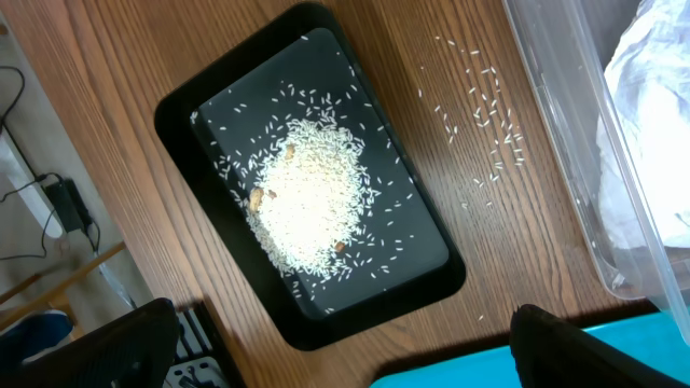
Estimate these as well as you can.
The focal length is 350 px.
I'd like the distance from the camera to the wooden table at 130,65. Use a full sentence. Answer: The wooden table at 130,65 lies at roughly 346 millimeters from the camera.
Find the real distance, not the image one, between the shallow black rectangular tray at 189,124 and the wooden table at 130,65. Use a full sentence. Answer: From the shallow black rectangular tray at 189,124 to the wooden table at 130,65 it is 84 millimeters.
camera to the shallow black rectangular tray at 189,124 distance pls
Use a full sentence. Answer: The camera sees the shallow black rectangular tray at 189,124 at a depth of 345 millimeters.
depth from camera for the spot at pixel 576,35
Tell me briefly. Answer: The spot at pixel 576,35 sits 214 millimeters from the camera.
